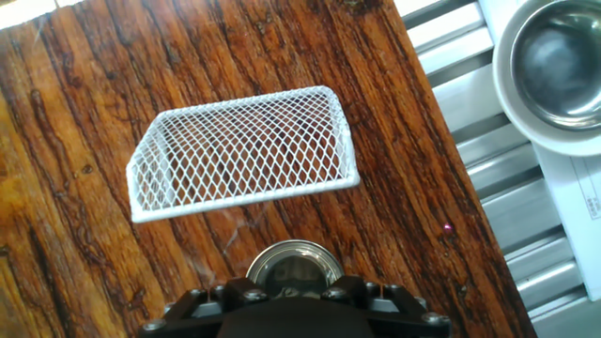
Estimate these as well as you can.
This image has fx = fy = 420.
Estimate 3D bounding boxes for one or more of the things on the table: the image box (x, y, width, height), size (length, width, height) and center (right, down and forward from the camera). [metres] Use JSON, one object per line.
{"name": "white wire mesh basket", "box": [127, 86, 233, 137], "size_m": [0.117, 0.064, 0.068], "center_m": [-0.033, -0.014, 0.248]}

